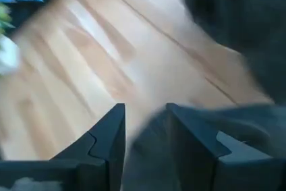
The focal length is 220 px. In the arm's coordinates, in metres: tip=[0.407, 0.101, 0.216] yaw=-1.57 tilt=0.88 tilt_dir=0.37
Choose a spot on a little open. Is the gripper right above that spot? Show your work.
Little open: at (145, 140)
Going straight down, the gripper lands at: (202, 158)
Offset right in the picture ~ -0.063 m
Offset up in the picture ~ 0.021 m
Picture right, in the arm's axes = (cos(yaw), sin(yaw)) = (cos(-1.57), sin(-1.57)) = (0.001, -1.000)
Picture up, in the arm's axes = (-sin(yaw), cos(yaw)) = (1.000, 0.001)
Move = offset right * picture right + offset up * picture up = -0.063 * (0.001, -1.000) + 0.021 * (1.000, 0.001) = (0.021, 0.063) m
Target = tip + move = (0.407, 0.101) + (0.021, 0.063) = (0.428, 0.164) m
Distance to move = sqrt(0.021**2 + 0.063**2) = 0.066 m
Lined up (within 0.02 m)? 0.066 >= 0.02, so no
